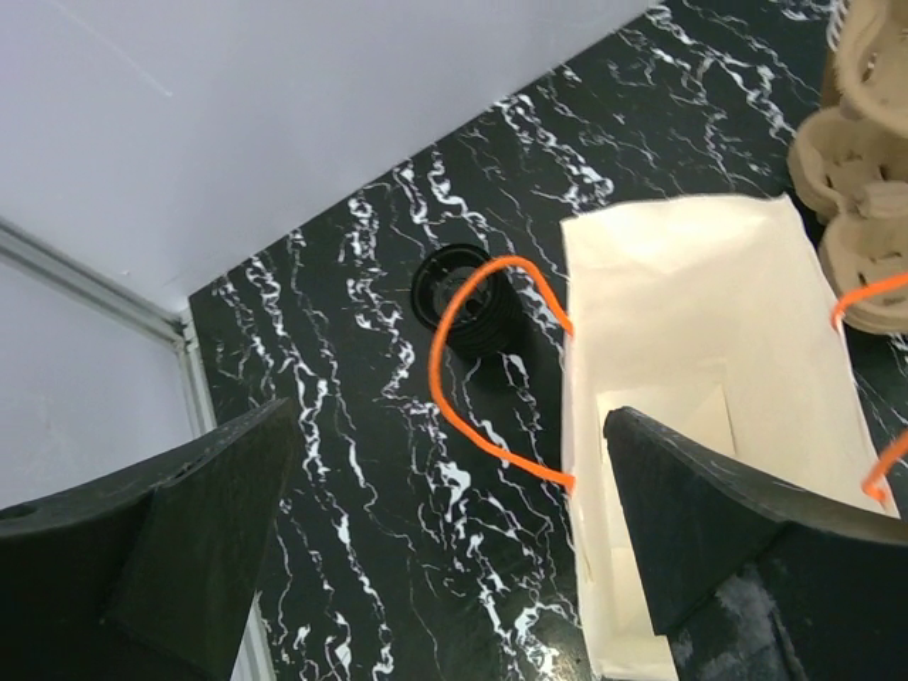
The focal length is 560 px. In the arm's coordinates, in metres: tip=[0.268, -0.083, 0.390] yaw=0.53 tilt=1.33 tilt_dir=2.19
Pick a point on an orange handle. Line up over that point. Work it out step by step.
Orange handle: at (871, 481)
Where the gripper would land: (591, 554)
Gap right in the image ≈ 0.127 m
Gap up in the image ≈ -0.003 m
Image right, in the arm's axes = (cos(yaw), sin(yaw)) = (cos(0.53), sin(0.53)) = (0.863, 0.506)
Image up, in the arm's axes = (-sin(yaw), cos(yaw)) = (-0.506, 0.863)
Move = gap right × image right + gap up × image up = 0.127 × (0.863, 0.506) + (-0.003) × (-0.506, 0.863) = (0.111, 0.062) m
Goal = tip + move = (0.268, -0.083) + (0.111, 0.062) = (0.379, -0.021) m
Length of the move = √(0.111² + 0.062²) = 0.127 m
Lined up before the move (within 0.02 m)? 0.127 ≥ 0.02, so no
